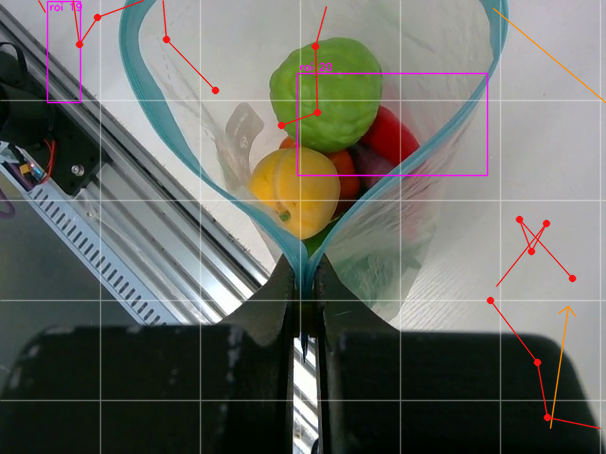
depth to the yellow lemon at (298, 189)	23 centimeters.
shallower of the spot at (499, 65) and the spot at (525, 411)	The spot at (525, 411).
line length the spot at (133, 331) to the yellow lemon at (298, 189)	20 centimeters.
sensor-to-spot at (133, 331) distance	3 centimeters.
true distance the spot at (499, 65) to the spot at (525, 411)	41 centimeters.
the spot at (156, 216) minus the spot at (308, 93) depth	18 centimeters.
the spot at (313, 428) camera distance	39 centimeters.
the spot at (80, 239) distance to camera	43 centimeters.
